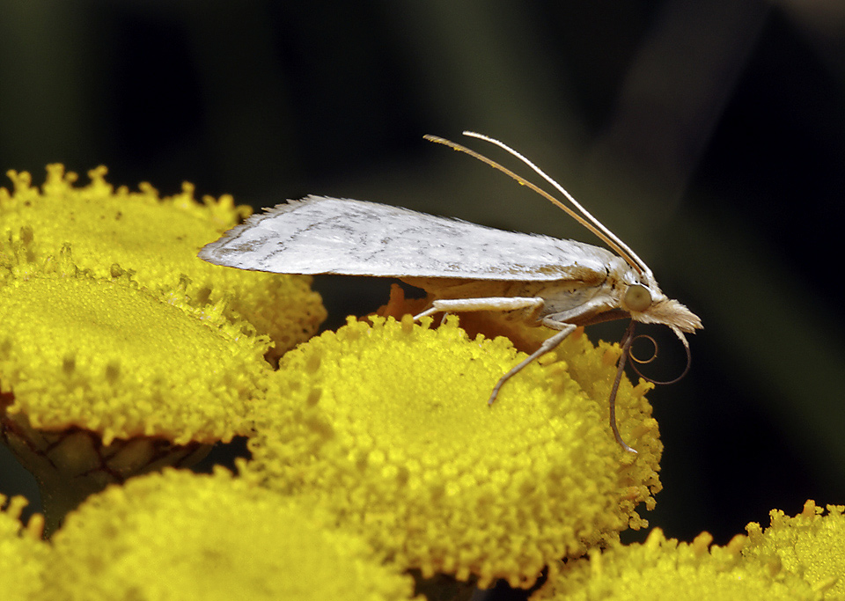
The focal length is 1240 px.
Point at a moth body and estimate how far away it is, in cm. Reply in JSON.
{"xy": [463, 266], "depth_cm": 3.2}
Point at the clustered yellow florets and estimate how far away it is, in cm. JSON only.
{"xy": [454, 446], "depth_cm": 2.7}
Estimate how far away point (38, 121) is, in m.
0.045
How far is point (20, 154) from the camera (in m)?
0.045
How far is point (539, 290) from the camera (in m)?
0.033
